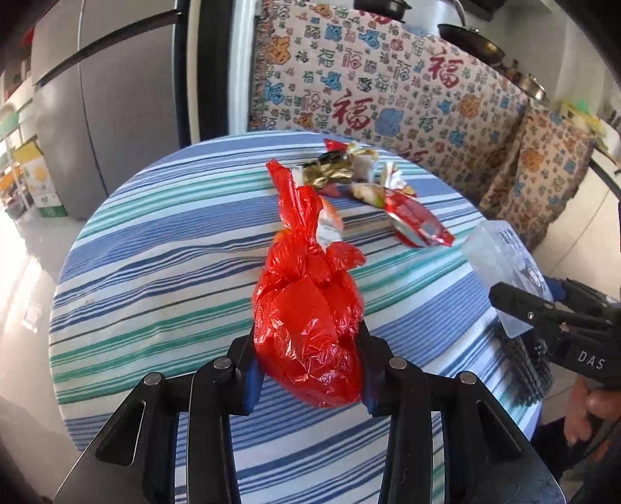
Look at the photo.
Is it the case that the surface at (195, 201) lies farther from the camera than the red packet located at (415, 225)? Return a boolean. True
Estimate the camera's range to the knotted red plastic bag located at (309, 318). Roughly 9.4 centimeters from the viewpoint.
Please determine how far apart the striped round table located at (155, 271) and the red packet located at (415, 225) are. Around 24.6 centimeters.
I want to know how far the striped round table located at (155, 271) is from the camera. It's roughly 18.1 centimeters from the lens.
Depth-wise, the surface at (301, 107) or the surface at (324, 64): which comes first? The surface at (324, 64) is closest.
